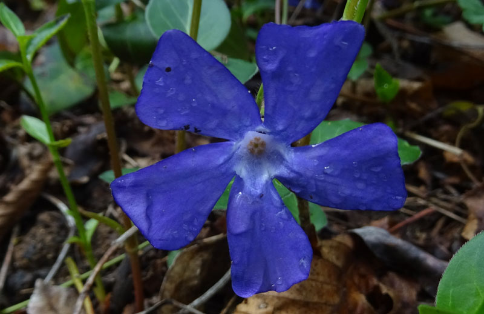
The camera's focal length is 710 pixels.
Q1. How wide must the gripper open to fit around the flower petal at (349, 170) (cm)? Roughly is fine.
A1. 1 centimetre

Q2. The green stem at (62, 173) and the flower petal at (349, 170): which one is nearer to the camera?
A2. the flower petal

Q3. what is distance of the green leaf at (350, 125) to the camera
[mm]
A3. 122 millimetres

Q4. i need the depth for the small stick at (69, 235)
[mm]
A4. 155 millimetres

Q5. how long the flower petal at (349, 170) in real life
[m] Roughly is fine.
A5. 0.02 metres

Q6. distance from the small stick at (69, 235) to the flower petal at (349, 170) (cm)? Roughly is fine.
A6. 8 centimetres

